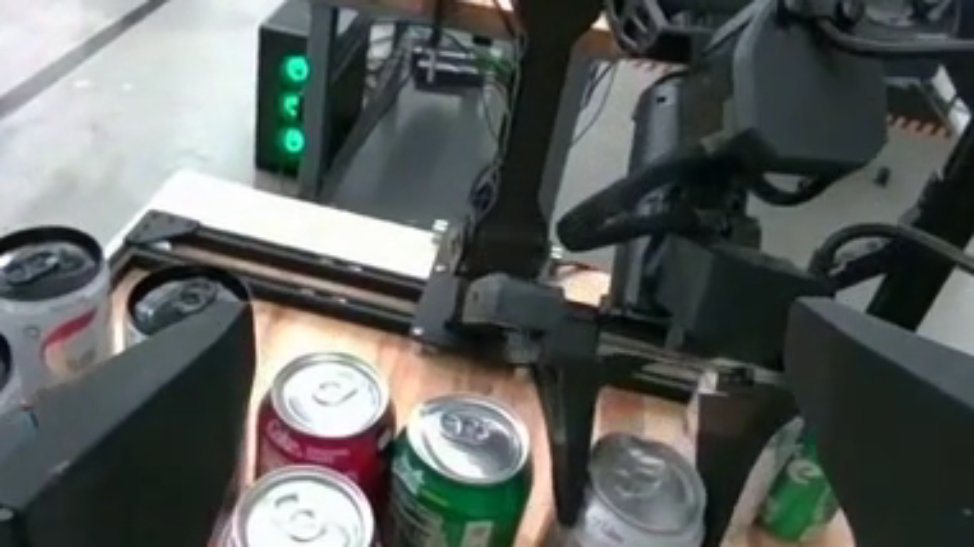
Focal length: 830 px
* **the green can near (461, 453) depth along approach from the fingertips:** 8.0 in
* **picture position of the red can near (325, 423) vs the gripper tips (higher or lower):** lower
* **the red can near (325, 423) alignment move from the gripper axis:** left by 2.6 in; down by 6.5 in
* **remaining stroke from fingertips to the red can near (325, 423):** 8.4 in
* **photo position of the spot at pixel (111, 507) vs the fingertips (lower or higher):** lower
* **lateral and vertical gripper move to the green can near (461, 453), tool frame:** left by 0.3 in; down by 6.8 in
